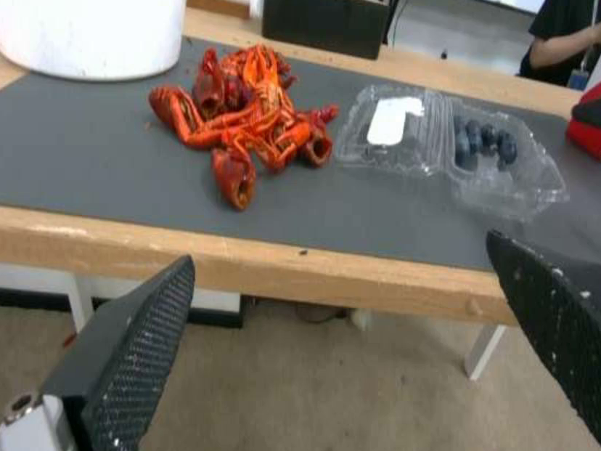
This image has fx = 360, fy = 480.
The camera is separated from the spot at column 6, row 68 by 14 in.
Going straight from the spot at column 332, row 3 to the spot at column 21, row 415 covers 26 in.
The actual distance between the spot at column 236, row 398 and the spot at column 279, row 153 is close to 33 in.
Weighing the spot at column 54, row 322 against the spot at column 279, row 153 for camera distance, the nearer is the spot at column 279, row 153.
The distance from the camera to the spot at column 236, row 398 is 40 in.
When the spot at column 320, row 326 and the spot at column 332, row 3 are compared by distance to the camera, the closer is the spot at column 332, row 3.
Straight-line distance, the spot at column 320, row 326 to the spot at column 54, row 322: 33 in.
